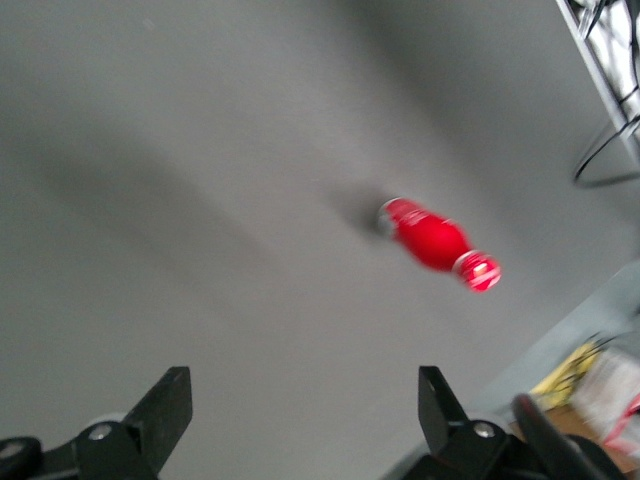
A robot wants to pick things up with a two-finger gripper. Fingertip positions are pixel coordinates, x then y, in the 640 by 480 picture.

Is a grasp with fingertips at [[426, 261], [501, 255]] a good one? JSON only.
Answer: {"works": true}

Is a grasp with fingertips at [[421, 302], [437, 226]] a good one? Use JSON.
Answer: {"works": false, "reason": "misses"}

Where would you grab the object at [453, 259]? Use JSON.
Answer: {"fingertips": [[442, 284], [474, 236]]}

